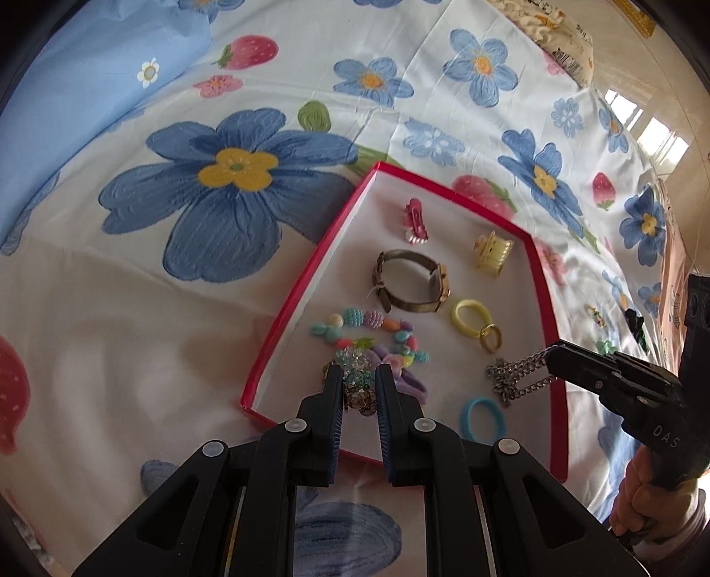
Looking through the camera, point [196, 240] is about 17.8 cm away.
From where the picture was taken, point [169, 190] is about 19.1 cm away.
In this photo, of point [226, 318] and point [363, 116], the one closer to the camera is point [226, 318].
